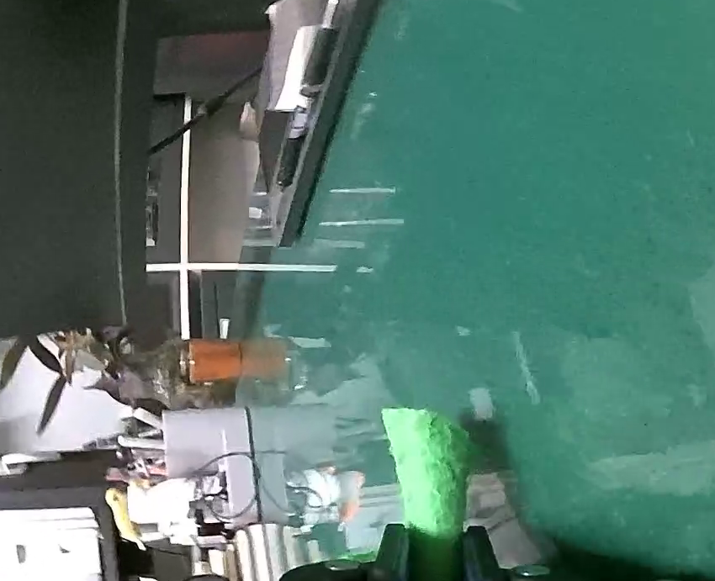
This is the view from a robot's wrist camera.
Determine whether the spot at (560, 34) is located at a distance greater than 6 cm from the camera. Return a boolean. true
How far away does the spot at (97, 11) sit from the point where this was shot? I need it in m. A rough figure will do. The range from the camera to the spot at (97, 11) is 0.29 m.
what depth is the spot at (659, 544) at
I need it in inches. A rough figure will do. Measured from the camera, the spot at (659, 544) is 4 in away.
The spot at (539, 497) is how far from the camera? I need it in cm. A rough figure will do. In camera coordinates, the spot at (539, 497) has a depth of 15 cm.
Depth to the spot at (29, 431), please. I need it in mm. The camera is separated from the spot at (29, 431) by 1239 mm.
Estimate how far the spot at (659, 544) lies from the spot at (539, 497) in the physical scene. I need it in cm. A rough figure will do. The Euclidean distance from the spot at (539, 497) to the spot at (659, 544) measures 4 cm.
